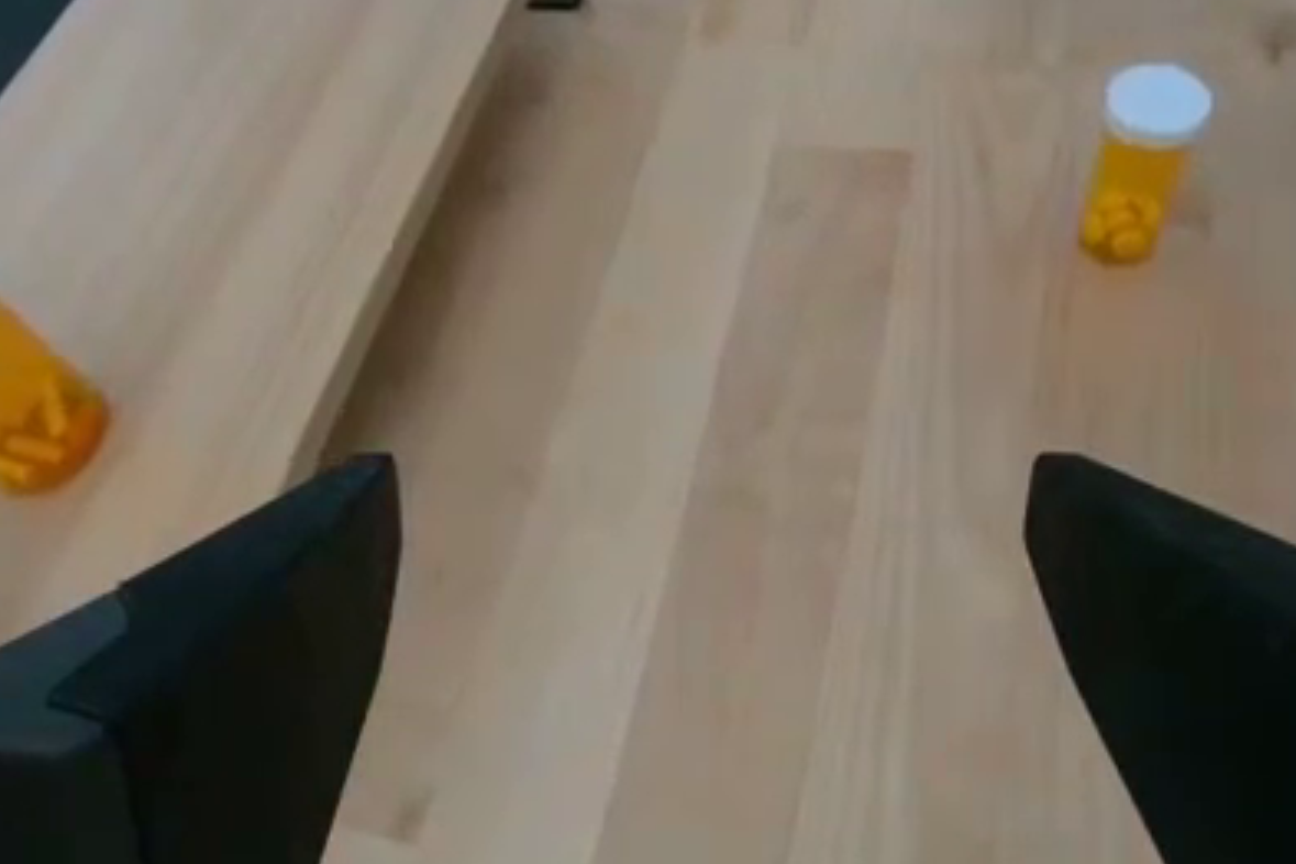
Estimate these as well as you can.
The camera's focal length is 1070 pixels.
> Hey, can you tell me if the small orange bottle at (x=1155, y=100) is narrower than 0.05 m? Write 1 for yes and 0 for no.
1
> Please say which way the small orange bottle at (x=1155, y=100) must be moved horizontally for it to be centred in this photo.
left
